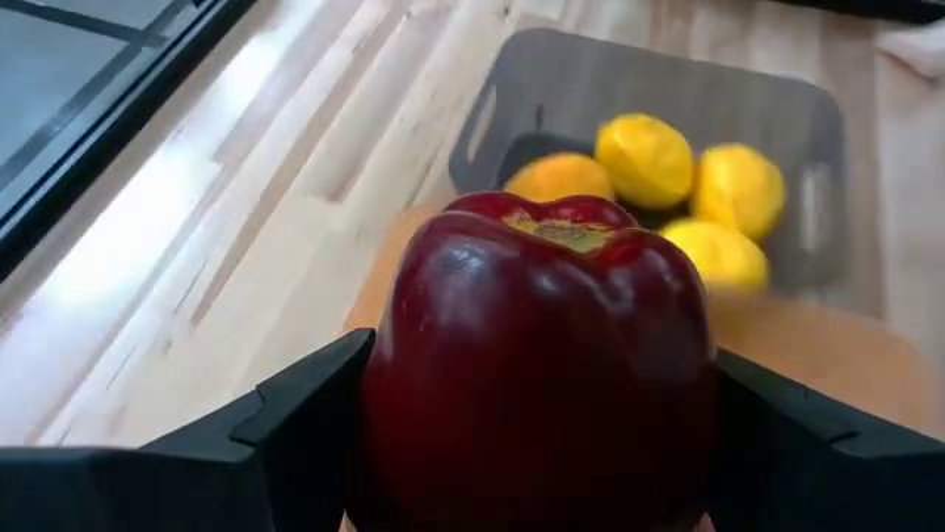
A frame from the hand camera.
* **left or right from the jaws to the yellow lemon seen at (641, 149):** Right.
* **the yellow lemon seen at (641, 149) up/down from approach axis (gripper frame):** Up 1.0 inches.
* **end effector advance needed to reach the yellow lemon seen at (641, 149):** 8.0 inches.
